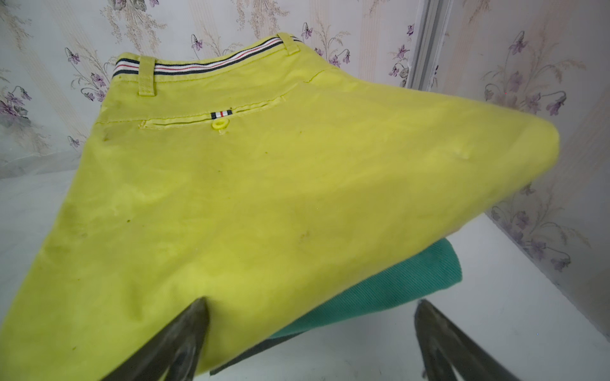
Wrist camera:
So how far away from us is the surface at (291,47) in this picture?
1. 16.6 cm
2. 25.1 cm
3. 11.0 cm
2
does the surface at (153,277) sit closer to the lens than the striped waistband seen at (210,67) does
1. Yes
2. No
1
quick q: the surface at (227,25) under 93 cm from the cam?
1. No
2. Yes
2
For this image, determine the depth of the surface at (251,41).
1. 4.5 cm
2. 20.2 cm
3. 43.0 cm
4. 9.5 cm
3
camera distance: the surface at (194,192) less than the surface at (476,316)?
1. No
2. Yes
2
